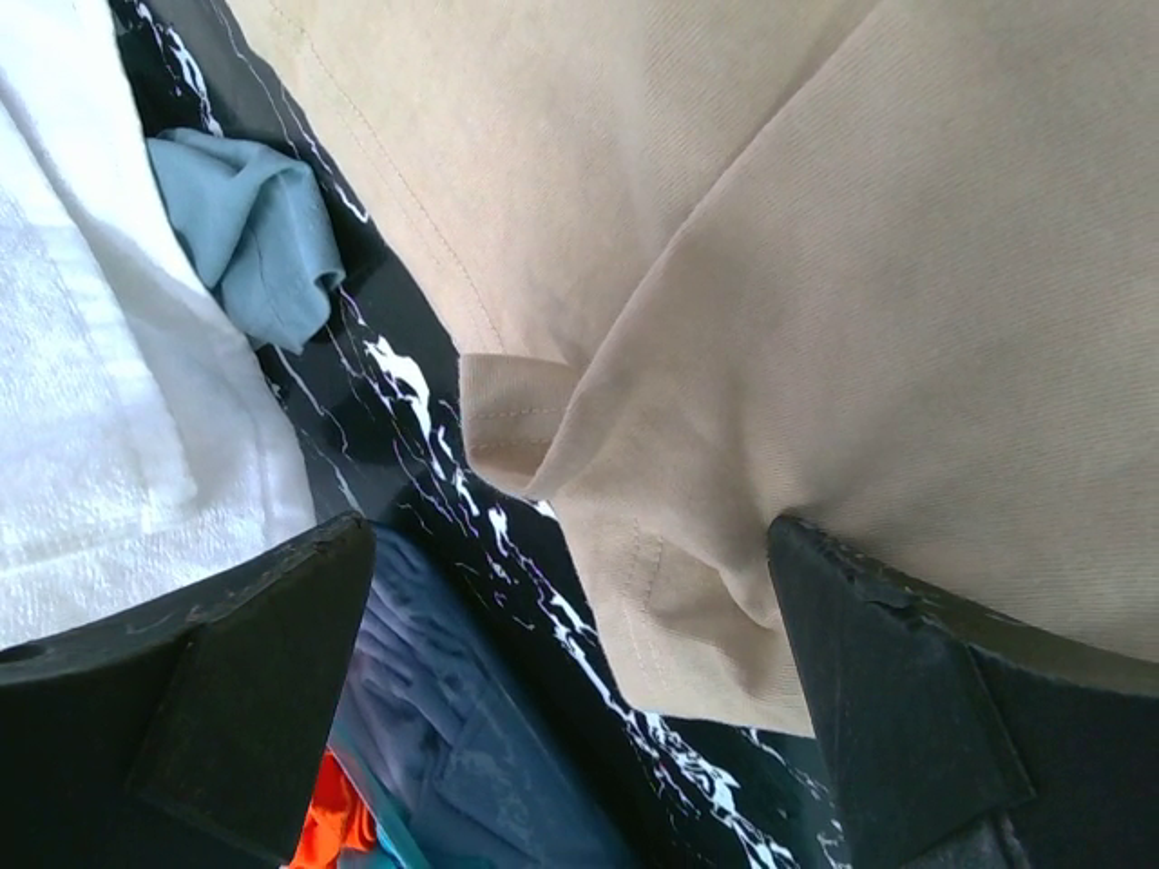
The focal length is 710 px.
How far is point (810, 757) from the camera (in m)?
0.18
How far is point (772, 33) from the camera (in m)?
0.10
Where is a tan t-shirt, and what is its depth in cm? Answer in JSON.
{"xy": [757, 261], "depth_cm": 11.5}
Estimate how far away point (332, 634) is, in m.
0.13
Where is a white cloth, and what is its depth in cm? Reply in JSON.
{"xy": [151, 457], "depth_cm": 23.1}
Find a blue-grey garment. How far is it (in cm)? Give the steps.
Position in the image: (243, 203)
Edges: (222, 137), (293, 352)
Apparent size = √((293 - 222)² + (352 - 137)²) = 226 px
True size ≈ 8.2 cm
Depth = focal length · true size / apparent size = 710 · 8.2 / 226 = 25.8 cm
